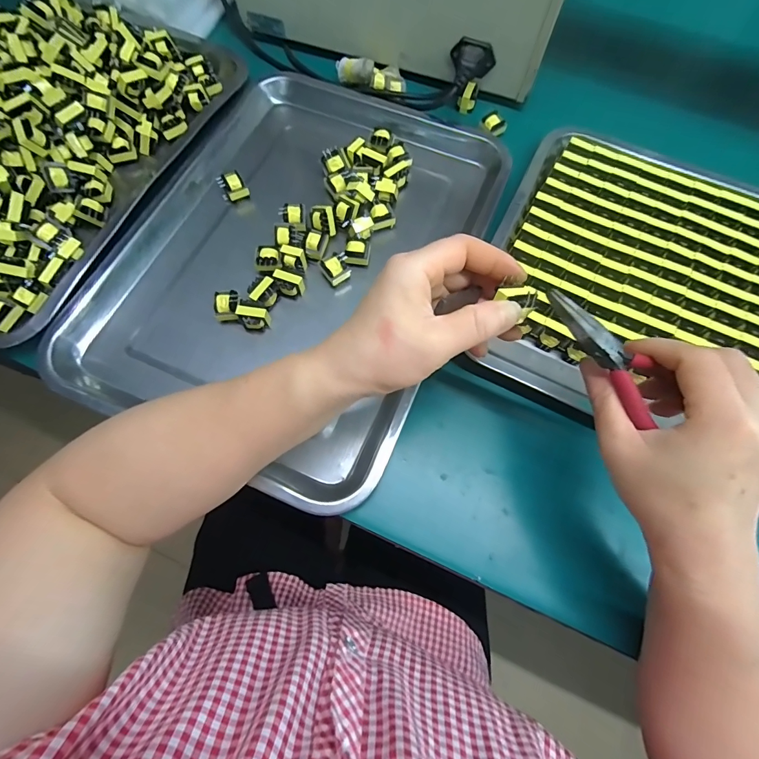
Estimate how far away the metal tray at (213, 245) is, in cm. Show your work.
Opposite edges: (426, 117), (251, 485)
True span ≈ 37.4 cm
Span in pixels = √((426 − 251)² + (485 − 117)²) = 407 px
Focal length ≈ 380 px
Depth = focal length × true span / span in pixels = 380 × 37.4 / 407 = 34.9 cm
